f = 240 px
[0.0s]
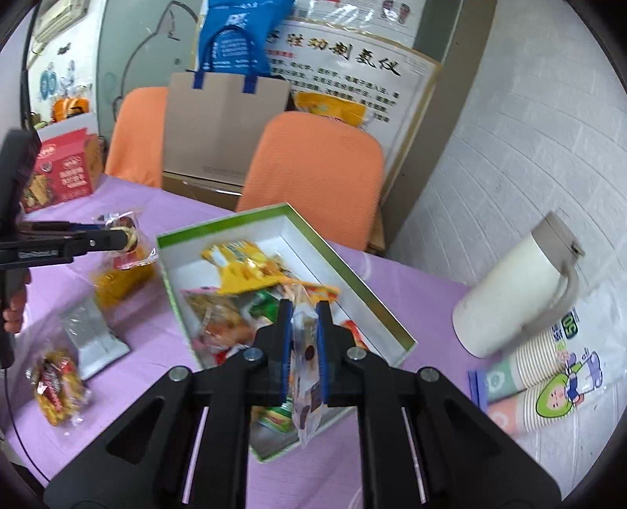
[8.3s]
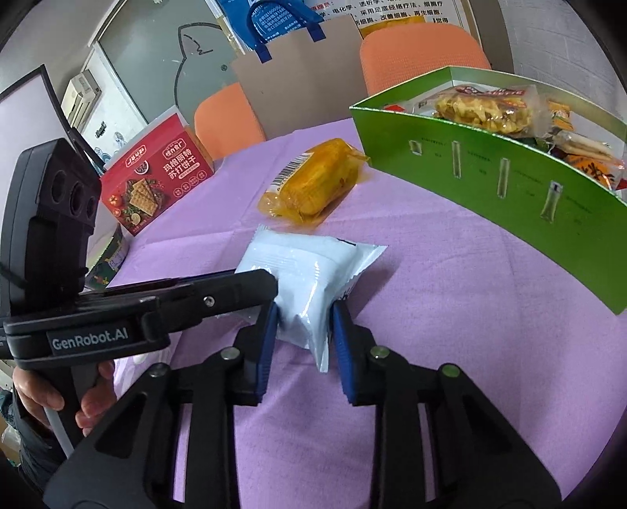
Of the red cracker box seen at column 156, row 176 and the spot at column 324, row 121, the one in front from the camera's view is the red cracker box seen at column 156, row 176.
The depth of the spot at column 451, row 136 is 12.2cm.
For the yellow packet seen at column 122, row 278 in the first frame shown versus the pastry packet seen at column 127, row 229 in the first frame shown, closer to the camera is the pastry packet.
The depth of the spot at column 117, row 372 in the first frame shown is 18.4cm.
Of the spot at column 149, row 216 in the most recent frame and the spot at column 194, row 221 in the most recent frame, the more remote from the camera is the spot at column 149, row 216 in the most recent frame.
